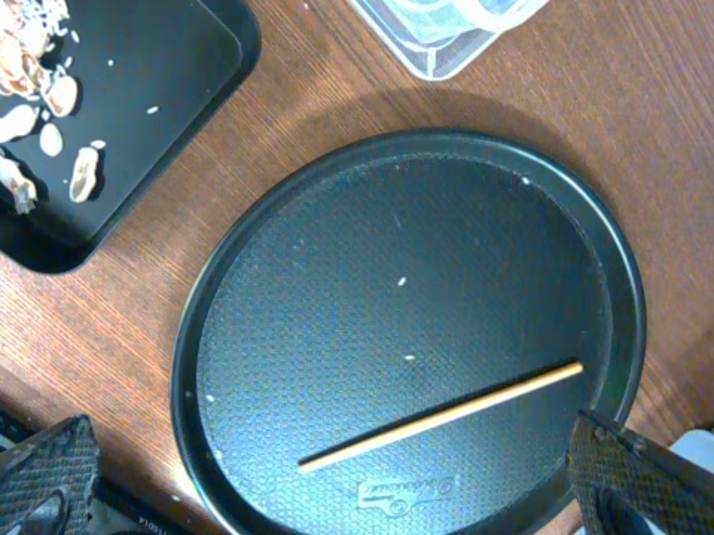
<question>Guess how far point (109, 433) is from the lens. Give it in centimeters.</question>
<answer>33.3</answer>
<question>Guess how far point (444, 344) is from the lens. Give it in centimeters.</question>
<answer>37.3</answer>
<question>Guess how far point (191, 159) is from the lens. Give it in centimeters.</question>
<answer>30.4</answer>
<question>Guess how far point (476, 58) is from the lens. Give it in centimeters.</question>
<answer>33.1</answer>
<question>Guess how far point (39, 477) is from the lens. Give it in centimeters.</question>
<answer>7.4</answer>
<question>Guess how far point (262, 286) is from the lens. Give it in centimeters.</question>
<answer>33.0</answer>
